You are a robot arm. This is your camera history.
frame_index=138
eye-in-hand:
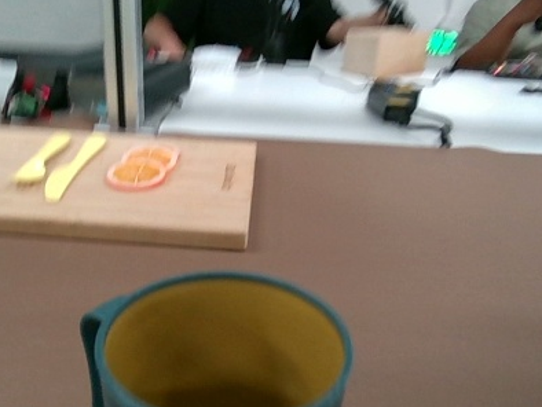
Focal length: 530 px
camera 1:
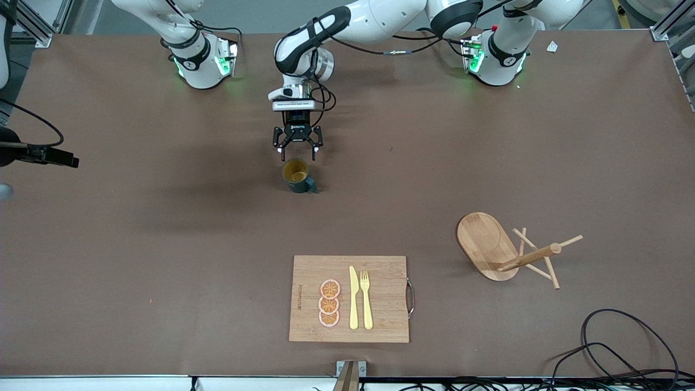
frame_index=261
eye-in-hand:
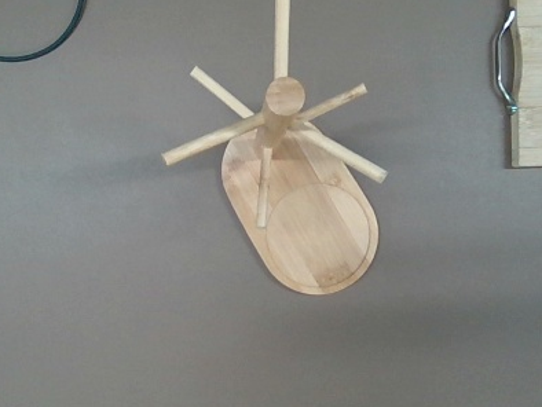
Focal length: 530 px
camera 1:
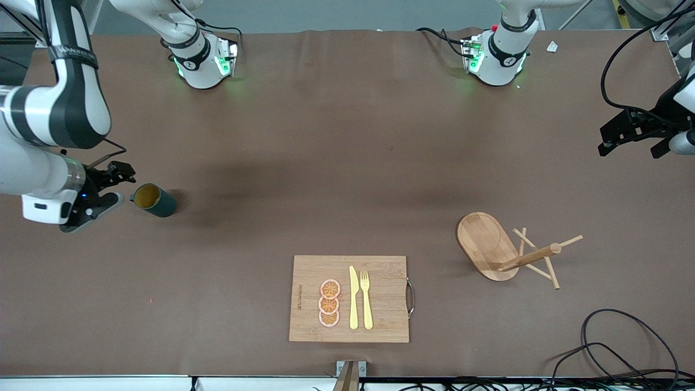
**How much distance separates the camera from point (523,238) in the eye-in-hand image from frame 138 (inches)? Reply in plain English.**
Roughly 18.9 inches.

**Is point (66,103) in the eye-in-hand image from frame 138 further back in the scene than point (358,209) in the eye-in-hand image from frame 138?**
Yes.

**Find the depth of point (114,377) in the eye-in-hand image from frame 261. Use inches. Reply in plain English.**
It's roughly 23.9 inches from the lens.

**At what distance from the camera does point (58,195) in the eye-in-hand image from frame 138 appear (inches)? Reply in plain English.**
I'd estimate 17.7 inches.

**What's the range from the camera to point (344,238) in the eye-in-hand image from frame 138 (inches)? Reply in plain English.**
The camera is 17.8 inches from point (344,238) in the eye-in-hand image from frame 138.

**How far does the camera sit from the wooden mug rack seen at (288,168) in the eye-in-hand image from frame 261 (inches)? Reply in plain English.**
About 24.2 inches from the camera.

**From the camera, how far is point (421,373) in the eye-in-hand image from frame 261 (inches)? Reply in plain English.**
24.8 inches.

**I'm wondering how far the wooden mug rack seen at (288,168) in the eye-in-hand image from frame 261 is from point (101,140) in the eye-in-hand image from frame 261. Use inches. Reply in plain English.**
Approximately 8.6 inches.

